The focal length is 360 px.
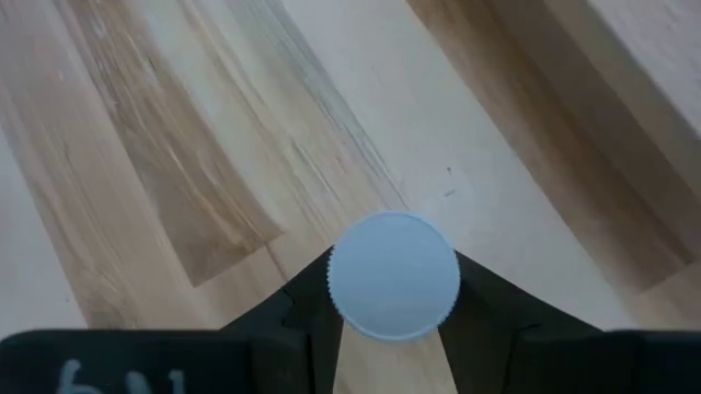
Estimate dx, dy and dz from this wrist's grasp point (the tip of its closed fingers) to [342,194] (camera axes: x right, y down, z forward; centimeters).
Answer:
(-1.4, -2.0, 2.3)

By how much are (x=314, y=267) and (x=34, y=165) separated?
0.139 metres

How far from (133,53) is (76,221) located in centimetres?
7.3

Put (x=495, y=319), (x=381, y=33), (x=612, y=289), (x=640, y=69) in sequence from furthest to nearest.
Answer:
(x=381, y=33) → (x=612, y=289) → (x=640, y=69) → (x=495, y=319)

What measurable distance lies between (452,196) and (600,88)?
0.222ft

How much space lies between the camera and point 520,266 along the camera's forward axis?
12.3 cm

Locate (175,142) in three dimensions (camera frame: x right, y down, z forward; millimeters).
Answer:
(-70, -22, 141)

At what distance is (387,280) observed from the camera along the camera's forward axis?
0.069m

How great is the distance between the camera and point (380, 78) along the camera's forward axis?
0.137m

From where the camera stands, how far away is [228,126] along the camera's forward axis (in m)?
0.140

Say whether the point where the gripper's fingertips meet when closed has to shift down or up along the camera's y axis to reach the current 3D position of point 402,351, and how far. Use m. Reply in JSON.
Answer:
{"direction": "down", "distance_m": 0.035}

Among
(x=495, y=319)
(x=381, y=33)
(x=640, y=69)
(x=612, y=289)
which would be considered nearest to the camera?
(x=495, y=319)

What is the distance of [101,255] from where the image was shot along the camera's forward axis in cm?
13.7

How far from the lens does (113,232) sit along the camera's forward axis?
0.138 metres

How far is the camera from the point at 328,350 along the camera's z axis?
0.077 metres

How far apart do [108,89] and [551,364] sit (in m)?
0.177

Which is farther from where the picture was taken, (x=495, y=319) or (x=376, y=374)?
(x=376, y=374)

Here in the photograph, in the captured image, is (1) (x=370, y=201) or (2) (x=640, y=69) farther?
(1) (x=370, y=201)

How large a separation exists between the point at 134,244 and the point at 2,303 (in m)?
0.057

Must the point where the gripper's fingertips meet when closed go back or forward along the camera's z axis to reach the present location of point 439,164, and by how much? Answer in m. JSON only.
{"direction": "forward", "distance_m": 0.021}

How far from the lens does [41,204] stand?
5.61 inches

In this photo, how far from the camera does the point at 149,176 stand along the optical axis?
0.459 ft

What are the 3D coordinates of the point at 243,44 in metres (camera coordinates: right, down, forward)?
(-0.045, -0.063, 0.145)

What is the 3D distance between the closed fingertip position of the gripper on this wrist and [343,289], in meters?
0.042

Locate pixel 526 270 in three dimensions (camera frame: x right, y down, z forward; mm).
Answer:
(60, 25, 123)

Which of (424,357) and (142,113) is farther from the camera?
(142,113)

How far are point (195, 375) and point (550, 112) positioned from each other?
0.452ft
